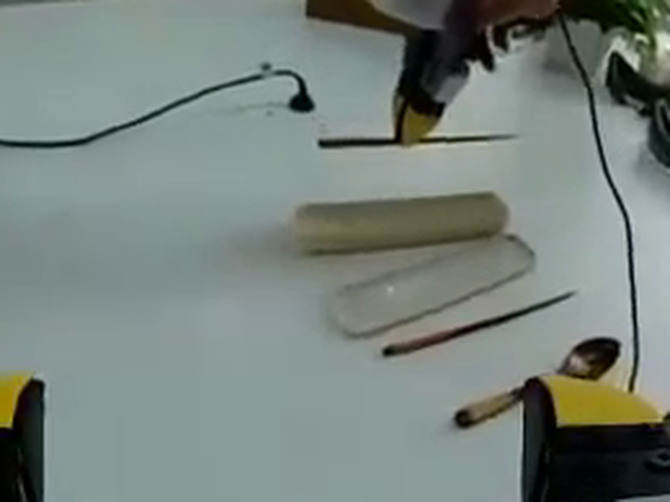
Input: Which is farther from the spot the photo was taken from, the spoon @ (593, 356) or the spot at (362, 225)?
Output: spot at (362, 225)
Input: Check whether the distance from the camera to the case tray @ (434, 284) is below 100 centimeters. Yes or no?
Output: Yes
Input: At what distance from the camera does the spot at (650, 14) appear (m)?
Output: 0.89
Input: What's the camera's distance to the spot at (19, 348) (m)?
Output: 0.40
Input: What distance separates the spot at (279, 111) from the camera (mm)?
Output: 752
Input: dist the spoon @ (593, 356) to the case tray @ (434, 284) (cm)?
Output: 17
